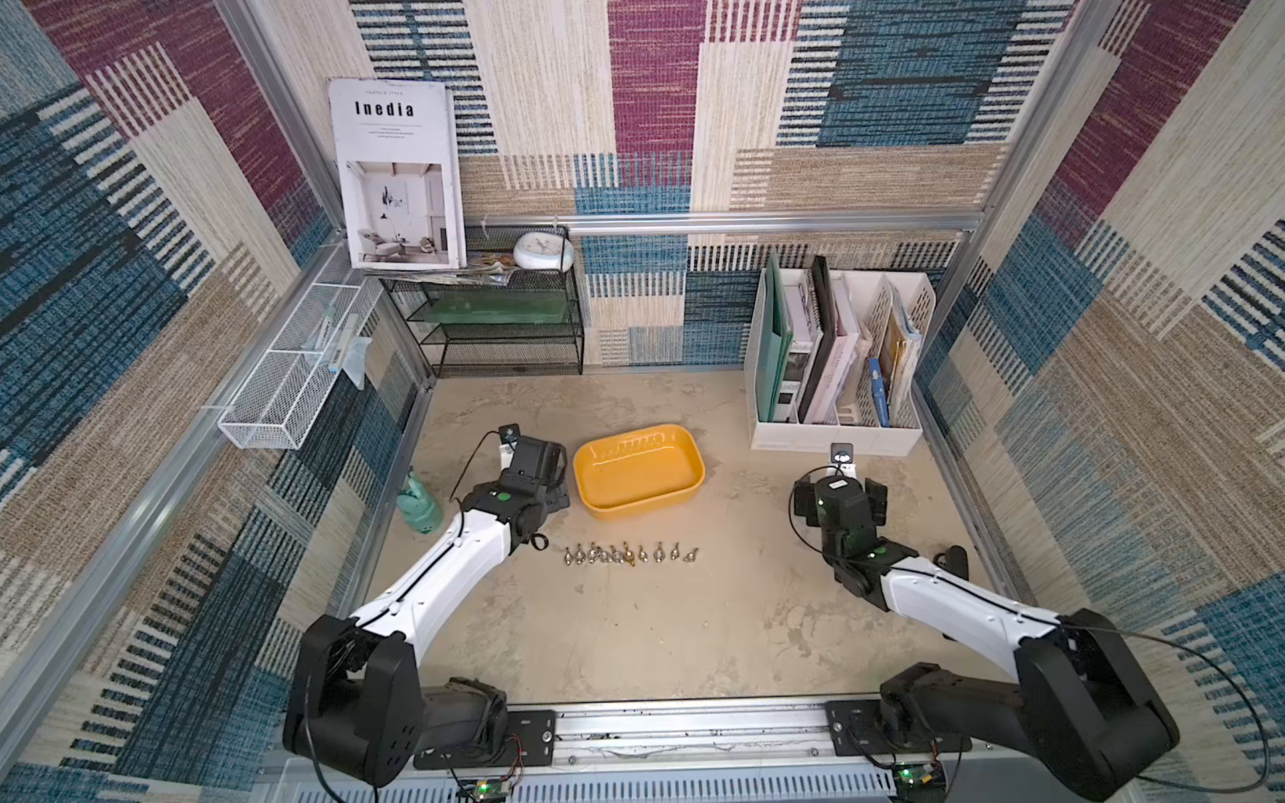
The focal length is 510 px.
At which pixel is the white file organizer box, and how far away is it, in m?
(833, 357), 0.881 m
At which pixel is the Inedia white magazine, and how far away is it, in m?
(404, 195), 0.795 m
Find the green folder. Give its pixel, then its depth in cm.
(776, 341), 84.9 cm
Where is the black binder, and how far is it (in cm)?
(819, 265), 97.0 cm
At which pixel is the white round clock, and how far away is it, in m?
(532, 249), 0.913 m
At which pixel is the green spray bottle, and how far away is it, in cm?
(423, 514), 92.9 cm
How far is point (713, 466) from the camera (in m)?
1.062
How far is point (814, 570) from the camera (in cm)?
91.8
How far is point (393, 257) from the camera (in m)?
0.817
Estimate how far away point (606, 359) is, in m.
1.250
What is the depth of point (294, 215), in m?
0.831
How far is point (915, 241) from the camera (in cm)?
102.5
